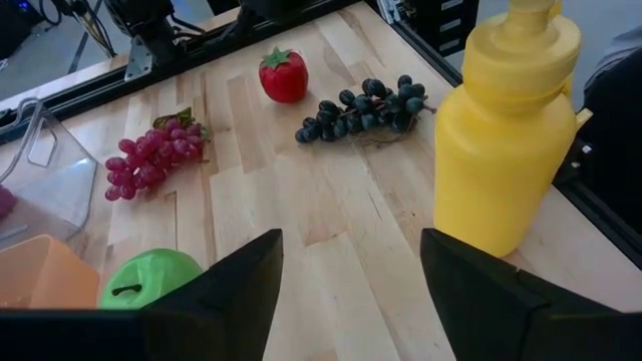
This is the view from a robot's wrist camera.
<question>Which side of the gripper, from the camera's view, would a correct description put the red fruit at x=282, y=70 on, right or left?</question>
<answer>left</answer>
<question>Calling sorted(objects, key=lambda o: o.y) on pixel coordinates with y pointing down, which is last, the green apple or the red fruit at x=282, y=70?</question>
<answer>the green apple</answer>
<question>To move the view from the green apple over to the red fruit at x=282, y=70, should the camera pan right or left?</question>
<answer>right</answer>
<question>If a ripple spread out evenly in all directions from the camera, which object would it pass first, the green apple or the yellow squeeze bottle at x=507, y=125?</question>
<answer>the yellow squeeze bottle</answer>
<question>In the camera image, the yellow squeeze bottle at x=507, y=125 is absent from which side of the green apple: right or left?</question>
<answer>left</answer>
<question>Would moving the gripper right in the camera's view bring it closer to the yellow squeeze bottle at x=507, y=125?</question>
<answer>yes</answer>
